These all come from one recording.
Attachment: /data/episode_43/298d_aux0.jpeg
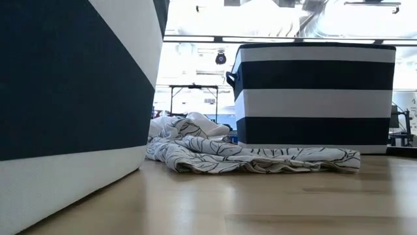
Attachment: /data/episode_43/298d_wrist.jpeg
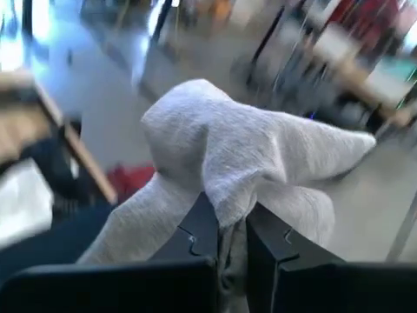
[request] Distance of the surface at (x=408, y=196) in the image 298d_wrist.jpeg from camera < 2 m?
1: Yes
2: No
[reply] 2
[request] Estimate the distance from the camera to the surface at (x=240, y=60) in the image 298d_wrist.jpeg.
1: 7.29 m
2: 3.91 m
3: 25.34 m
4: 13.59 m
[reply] 2
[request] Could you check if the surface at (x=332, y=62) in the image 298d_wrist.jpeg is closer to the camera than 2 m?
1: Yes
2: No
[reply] 2
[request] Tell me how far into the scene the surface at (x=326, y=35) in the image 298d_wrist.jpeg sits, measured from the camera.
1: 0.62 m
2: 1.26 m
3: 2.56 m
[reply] 3
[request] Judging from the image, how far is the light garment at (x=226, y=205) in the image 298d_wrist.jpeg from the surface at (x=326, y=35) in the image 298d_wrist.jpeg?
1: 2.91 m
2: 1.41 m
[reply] 1
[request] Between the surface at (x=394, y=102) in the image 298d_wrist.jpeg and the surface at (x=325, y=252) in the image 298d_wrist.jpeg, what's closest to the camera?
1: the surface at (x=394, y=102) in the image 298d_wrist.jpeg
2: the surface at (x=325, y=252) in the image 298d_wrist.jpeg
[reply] 2
